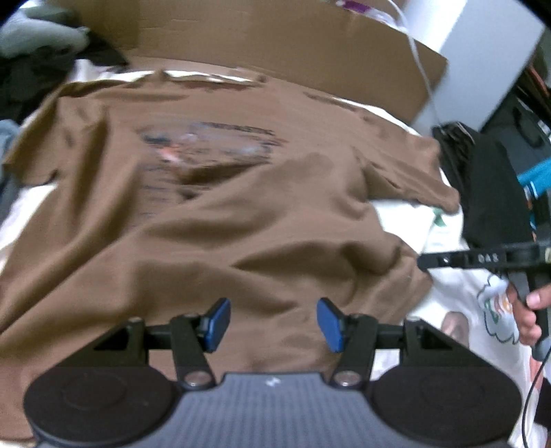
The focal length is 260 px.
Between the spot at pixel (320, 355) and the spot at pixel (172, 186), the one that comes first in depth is the spot at pixel (320, 355).
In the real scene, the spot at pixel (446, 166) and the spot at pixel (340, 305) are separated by 41.5 cm, point to point.
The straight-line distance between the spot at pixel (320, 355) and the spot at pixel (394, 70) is 56.2 cm.
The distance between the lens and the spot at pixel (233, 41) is 44.0 cm.
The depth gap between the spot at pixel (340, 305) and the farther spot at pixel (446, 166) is 20.2 cm.
